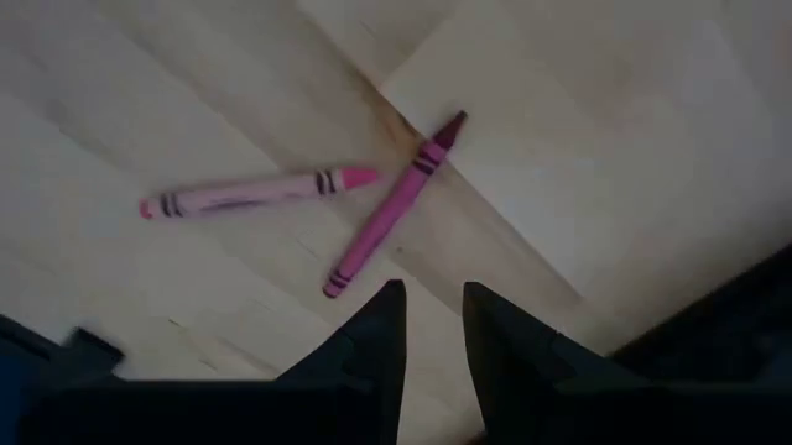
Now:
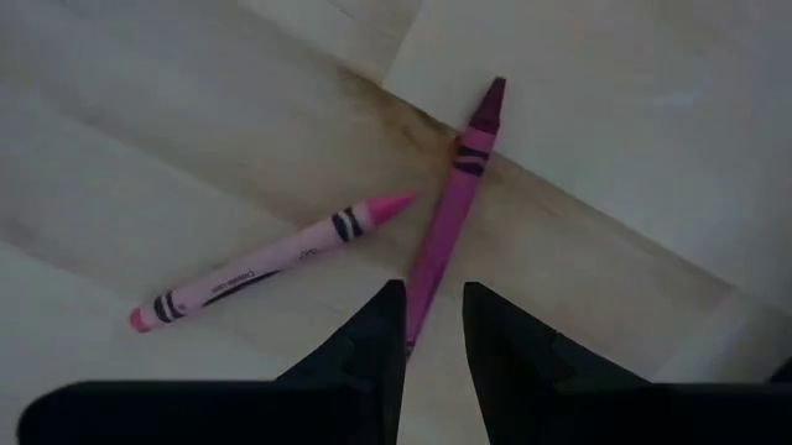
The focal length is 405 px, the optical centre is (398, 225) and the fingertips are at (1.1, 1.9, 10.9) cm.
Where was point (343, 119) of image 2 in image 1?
[342, 105]
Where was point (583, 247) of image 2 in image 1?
[487, 242]
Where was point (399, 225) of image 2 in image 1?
[362, 193]
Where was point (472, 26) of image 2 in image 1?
[455, 69]
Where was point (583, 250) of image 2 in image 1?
[486, 244]
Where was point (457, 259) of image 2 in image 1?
[397, 228]
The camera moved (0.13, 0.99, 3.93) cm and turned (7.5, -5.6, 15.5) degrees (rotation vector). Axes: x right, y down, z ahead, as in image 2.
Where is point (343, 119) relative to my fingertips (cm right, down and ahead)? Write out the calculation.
In image 1: (342, 105)
Lens distortion: small
With the camera's turn undone = (342, 105) rotated by (-7.5, 5.6, -15.5) degrees = (361, 174)
Shift in y = 174 - 119 = 55 px
Pixels from centre = 174 - 225 = -51 px
Depth = (focal length * move down - pixels from centre * move ahead) / shift = (405 * 0.99 - (-51) * 3.93) / 55 = (400.95 - (-200.43)) / 55 = 601.38 / 55 = 10.9 cm
Right of the camera = (x - centre x) * depth / focal length = (343 - 398) * 10.9 / 405 = -1.5 cm
Down from the camera = (y - centre y) * depth / focal length = (119 - 225) * 10.9 / 405 = -2.9 cm
From the fingertips = (right, down, depth) - fingertips = (-1.5, -2.9, 10.9) - (1.1, 1.9, 10.9) = (-2.6, -4.8, 0.0) cm
If I closed now, would that point be between the fingertips? no
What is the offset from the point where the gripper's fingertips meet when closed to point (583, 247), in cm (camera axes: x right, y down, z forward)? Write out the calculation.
In image 1: (487, 242)
Lens distortion: small
With the camera's turn undone = (487, 242) rotated by (-7.5, 5.6, -15.5) degrees = (539, 265)
Shift in x = 539 - 583 = -44 px
Pixels from centre = 539 - 398 = 141 px
Depth = (focal length * move right - pixels from centre * move ahead) / shift = (405 * 0.13 - 141 * 3.93) / (-44) = (52.65 - 554.13) / (-44) = -501.48 / (-44) = 11.4 cm
Right of the camera = (x - centre x) * depth / focal length = (583 - 398) * 11.4 / 405 = 5.2 cm
Down from the camera = (y - centre y) * depth / focal length = (247 - 225) * 11.4 / 405 = 0.6 cm
From the fingertips = (right, down, depth) - fingertips = (5.2, 0.6, 11.4) - (1.1, 1.9, 10.9) = (4.1, -1.3, 0.5) cm
If I closed now, would that point be between the fingertips? maybe
